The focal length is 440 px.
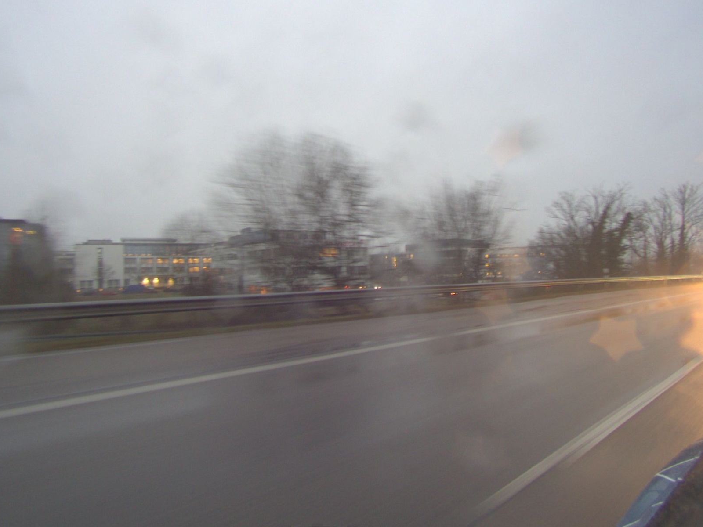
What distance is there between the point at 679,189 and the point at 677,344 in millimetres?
53169

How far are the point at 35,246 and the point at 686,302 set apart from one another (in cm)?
3389

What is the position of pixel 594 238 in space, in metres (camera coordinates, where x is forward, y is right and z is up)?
(43.78, 23.25, 2.30)

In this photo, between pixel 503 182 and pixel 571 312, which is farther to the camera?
pixel 503 182

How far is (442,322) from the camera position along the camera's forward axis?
1115cm

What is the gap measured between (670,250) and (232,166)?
52470 millimetres

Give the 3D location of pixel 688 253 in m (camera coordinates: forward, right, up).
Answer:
(51.16, 37.21, 1.12)

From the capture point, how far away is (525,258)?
44975mm

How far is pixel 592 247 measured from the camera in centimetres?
4364

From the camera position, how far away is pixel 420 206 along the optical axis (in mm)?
25168

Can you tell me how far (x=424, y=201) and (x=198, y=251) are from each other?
18.6 metres

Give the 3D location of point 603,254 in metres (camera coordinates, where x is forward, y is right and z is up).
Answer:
(42.85, 23.60, 0.84)

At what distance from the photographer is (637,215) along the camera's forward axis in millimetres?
40555

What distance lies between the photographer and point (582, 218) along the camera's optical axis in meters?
37.5

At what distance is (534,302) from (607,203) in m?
27.6

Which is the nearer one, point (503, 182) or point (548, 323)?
point (548, 323)

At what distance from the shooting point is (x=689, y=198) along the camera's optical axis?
50457 mm

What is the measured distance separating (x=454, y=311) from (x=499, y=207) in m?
12.6

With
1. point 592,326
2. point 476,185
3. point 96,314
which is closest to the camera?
point 96,314

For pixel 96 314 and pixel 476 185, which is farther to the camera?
pixel 476 185

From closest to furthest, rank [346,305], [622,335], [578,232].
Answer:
[622,335] → [346,305] → [578,232]

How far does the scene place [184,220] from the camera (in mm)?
34461

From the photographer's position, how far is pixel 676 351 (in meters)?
7.79
